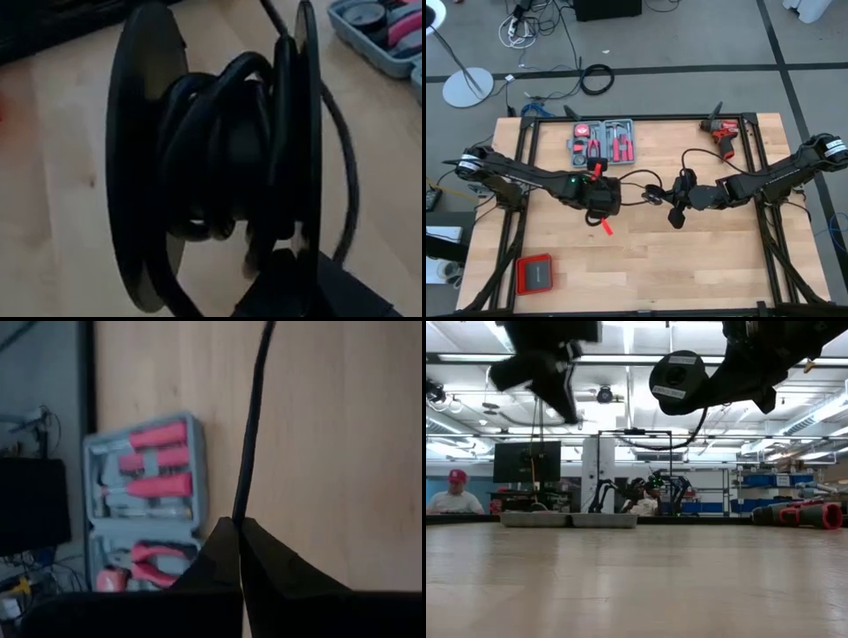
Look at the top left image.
* **the black two-disc spool near column 214, row 162 distance to camera (cm):** 10.6
* **the spot at pixel column 390, row 135 z-depth (cm):** 34.2
* **spatial distance the spot at pixel column 390, row 135 to the spot at pixel column 214, row 278 (cm):** 17.8
